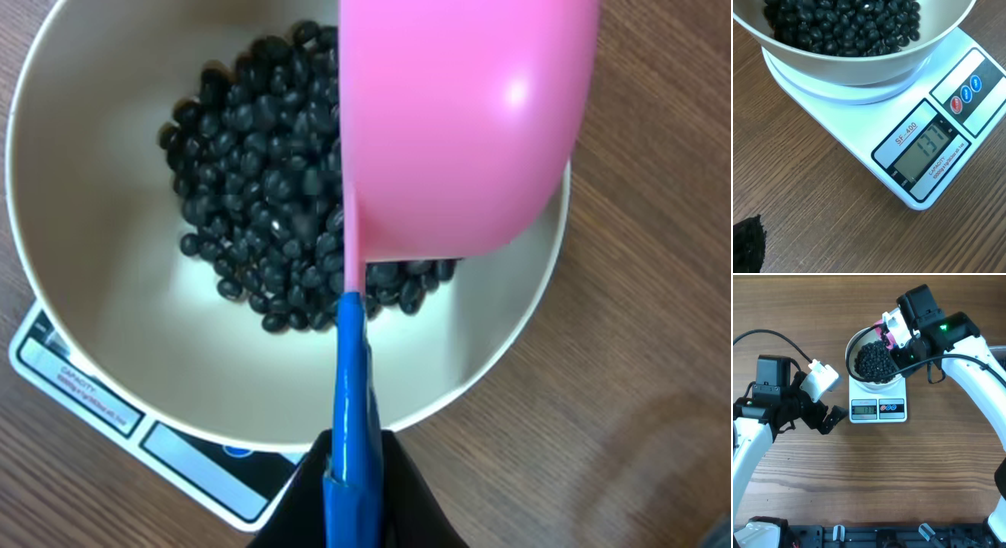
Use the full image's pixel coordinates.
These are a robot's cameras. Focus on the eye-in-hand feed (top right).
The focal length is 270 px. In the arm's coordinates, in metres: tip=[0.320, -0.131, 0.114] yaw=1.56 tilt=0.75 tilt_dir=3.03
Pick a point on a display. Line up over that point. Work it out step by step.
Display: pixel (924, 150)
Going straight down, the gripper lands at: (880, 225)
Error right in the image ≈ 0.032 m
Error up in the image ≈ 0.058 m
Image right, in the arm's axes = (cos(yaw), sin(yaw)) = (cos(1.56), sin(1.56)) = (0.011, 1.000)
Image up, in the arm's axes = (-sin(yaw), cos(yaw)) = (-1.000, 0.011)
Move = error right × image right + error up × image up = 0.032 × (0.011, 1.000) + 0.058 × (-1.000, 0.011) = (-0.058, 0.033) m
Goal = tip + move = (0.320, -0.131) + (-0.058, 0.033) = (0.262, -0.098) m
Distance to move = √((-0.058)² + 0.033²) = 0.067 m
Lined up to begin with (within 0.02 m)? 0.067 ≥ 0.02, so no
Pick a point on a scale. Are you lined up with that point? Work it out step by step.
Scale: pixel (964, 129)
Going straight down, the gripper lands at: (880, 225)
Error right in the image ≈ 0.068 m
Error up in the image ≈ 0.079 m
Image right, in the arm's axes = (cos(yaw), sin(yaw)) = (cos(1.56), sin(1.56)) = (0.011, 1.000)
Image up, in the arm's axes = (-sin(yaw), cos(yaw)) = (-1.000, 0.011)
Move = error right × image right + error up × image up = 0.068 × (0.011, 1.000) + 0.079 × (-1.000, 0.011) = (-0.078, 0.069) m
Goal = tip + move = (0.320, -0.131) + (-0.078, 0.069) = (0.242, -0.062) m
Distance to move = √((-0.078)² + 0.069²) = 0.104 m
Lined up (within 0.02 m)? 0.104 ≥ 0.02, so no
